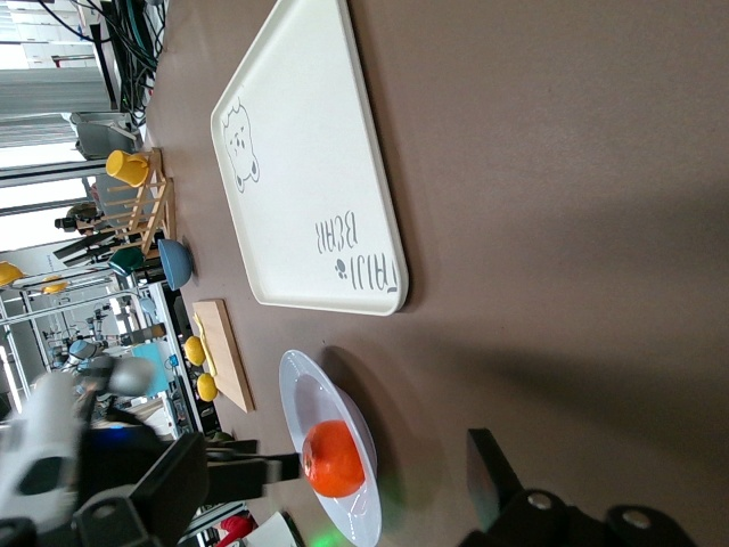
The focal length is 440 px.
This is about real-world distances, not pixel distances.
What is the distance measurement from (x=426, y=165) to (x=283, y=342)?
1.355 ft

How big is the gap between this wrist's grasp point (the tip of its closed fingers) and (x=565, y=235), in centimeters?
13.7

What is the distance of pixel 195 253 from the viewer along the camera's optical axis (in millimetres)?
1030

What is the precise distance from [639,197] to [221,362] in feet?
3.217

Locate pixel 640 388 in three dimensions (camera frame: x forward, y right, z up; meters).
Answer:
(0.193, 0.121, -0.050)

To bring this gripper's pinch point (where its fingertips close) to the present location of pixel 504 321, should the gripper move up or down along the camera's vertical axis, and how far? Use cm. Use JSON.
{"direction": "up", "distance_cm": 3.3}

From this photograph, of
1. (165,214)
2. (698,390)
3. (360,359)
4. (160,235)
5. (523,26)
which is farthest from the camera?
(160,235)

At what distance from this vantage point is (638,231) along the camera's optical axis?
0.177 m

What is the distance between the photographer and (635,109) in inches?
6.58

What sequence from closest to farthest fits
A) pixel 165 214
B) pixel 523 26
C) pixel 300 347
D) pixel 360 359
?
pixel 523 26, pixel 360 359, pixel 300 347, pixel 165 214

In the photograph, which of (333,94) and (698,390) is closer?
(698,390)

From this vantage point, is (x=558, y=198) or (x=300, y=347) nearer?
(x=558, y=198)

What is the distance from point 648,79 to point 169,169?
107.2 cm

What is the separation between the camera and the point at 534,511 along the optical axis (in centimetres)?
10.0

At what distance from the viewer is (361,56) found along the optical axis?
11.96 inches

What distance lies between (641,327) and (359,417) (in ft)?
1.018

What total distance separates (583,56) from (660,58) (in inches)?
1.17

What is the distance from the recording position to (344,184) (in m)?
0.360

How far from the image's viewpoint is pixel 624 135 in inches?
6.79

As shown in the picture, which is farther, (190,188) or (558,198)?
(190,188)

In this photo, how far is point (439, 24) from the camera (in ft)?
0.782

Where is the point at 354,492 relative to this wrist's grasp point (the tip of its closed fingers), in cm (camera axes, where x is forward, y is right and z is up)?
(31.5, -0.3, -17.8)

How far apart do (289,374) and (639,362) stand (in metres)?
0.399

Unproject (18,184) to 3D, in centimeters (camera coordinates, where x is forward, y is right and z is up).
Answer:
(121.6, -97.1, 25.4)

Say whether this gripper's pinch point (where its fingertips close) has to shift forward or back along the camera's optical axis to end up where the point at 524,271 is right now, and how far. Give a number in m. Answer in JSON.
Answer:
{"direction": "forward", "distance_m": 0.068}

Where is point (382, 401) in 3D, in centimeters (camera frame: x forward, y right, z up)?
(40.9, 1.4, -11.7)

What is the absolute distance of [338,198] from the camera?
1.227 ft
